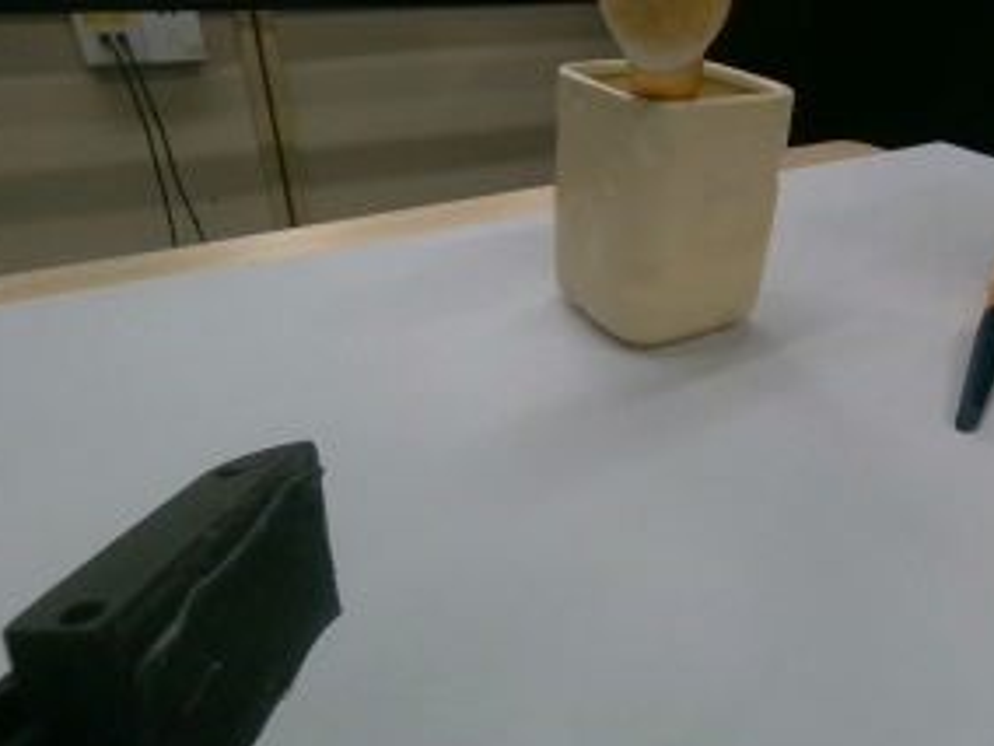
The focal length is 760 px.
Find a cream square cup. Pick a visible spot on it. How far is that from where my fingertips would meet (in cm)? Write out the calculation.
Where the fingertips would meet: at (671, 471), depth ~ 11.4 cm
Cream square cup: at (663, 166), depth ~ 29.5 cm
Ahead = object depth - fingertip depth = 29.5 - 11.4 = 18.1 cm
Right of the fingertips ~ 1.2 cm
Down from the fingertips ~ -10.7 cm
Straight-line distance = sqrt(ahead**2 + right**2 + down**2) = sqrt(18.1**2 + 1.2**2 + (-10.7)**2) = 21.1 cm
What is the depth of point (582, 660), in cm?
20.6
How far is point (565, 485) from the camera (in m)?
0.267
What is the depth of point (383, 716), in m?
0.188
